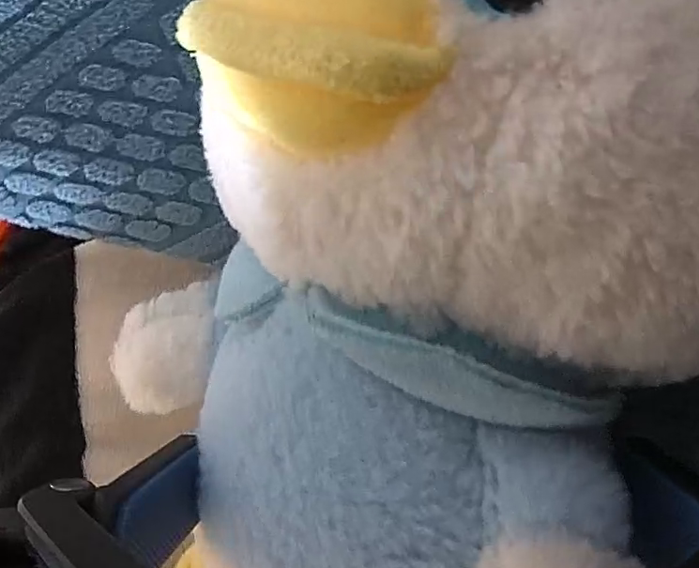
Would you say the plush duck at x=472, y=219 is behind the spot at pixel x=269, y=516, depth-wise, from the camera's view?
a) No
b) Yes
a
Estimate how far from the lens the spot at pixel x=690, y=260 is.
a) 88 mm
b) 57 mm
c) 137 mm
a
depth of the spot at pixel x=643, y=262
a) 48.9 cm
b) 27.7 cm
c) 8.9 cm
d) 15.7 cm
c
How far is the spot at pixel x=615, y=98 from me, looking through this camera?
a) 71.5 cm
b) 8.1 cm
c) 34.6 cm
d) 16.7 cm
b
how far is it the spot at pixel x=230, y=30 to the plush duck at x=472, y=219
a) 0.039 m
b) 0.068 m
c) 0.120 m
a
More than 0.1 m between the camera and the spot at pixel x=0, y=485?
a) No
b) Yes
b
